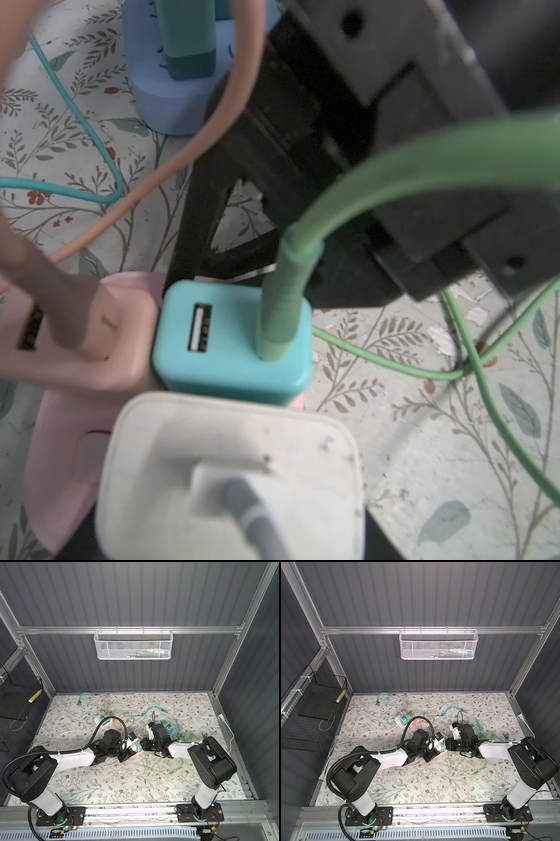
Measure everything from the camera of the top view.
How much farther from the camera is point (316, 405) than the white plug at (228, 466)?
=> 9.4 centimeters
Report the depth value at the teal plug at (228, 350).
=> 7.5 centimeters
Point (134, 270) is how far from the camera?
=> 15.8 centimeters
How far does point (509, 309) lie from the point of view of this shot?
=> 18.7 centimeters
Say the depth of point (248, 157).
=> 7.1 centimeters
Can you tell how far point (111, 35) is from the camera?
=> 21.4 centimeters
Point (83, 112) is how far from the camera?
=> 18.7 centimeters
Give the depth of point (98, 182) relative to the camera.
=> 17.2 centimeters
